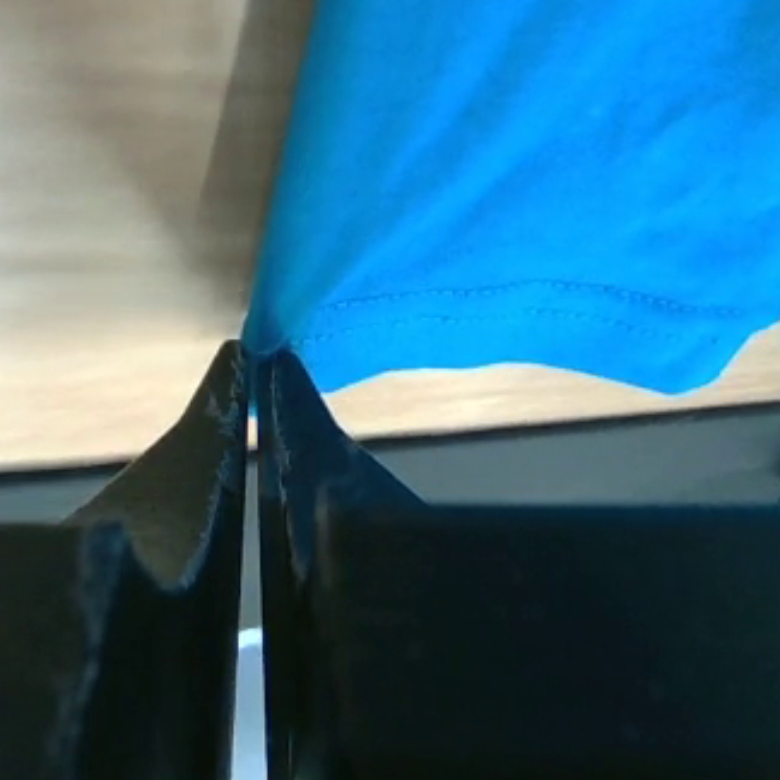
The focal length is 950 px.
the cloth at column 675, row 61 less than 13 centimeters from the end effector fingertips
yes
